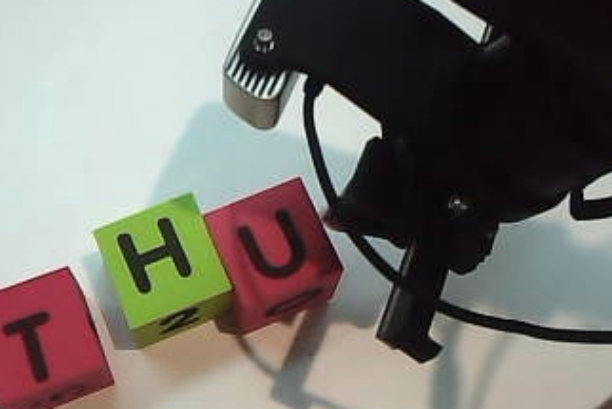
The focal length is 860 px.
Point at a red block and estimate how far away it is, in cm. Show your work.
Location: (35, 330)
Edges: (17, 285), (58, 404)
Apparent size = sqrt((58 - 17)^2 + (404 - 285)^2) = 126 px
Physical size ≈ 5.9 cm
Distance = focal length * physical size / apparent size = 860 * 5.9 / 126 = 40.3 cm
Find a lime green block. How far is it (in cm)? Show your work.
Location: (160, 257)
Edges: (117, 289), (215, 249)
Apparent size = sqrt((215 - 117)^2 + (289 - 249)^2) = 106 px
Physical size ≈ 4.9 cm
Distance = focal length * physical size / apparent size = 860 * 4.9 / 106 = 39.8 cm
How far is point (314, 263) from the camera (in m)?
0.40
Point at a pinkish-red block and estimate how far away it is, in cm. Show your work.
Location: (270, 238)
Edges: (243, 200), (287, 314)
Apparent size = sqrt((287 - 243)^2 + (314 - 200)^2) = 122 px
Physical size ≈ 5.8 cm
Distance = focal length * physical size / apparent size = 860 * 5.8 / 122 = 40.9 cm
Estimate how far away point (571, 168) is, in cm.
27.8
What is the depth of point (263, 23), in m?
0.30
